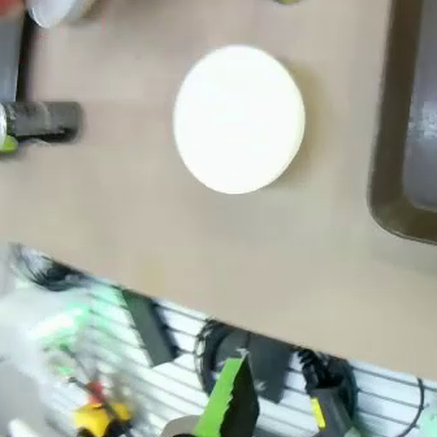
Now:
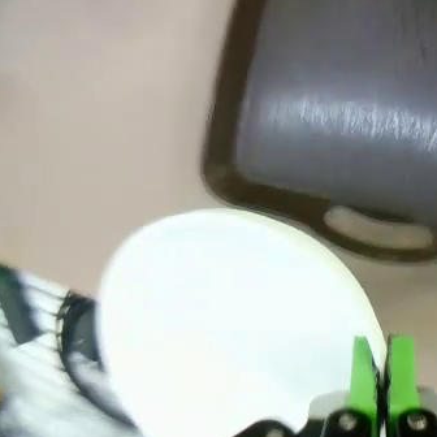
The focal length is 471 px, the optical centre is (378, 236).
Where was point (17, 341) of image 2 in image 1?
[152, 362]
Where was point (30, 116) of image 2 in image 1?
[165, 145]
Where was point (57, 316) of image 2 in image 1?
[198, 338]
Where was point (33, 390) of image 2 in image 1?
[169, 409]
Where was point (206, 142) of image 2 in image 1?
[372, 171]
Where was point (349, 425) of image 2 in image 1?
on the gripper
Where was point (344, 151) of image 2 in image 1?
out of view
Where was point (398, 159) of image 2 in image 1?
out of view
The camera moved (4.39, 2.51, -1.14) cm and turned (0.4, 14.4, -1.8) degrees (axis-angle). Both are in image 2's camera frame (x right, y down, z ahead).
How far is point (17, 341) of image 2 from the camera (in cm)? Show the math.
In image 1: (152, 362)
Lens distortion: too large to triangulate
Depth ≈ 55.9 cm
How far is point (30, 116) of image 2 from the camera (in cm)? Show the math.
In image 1: (165, 145)
Lens distortion: too large to triangulate
Depth ≈ 36.8 cm
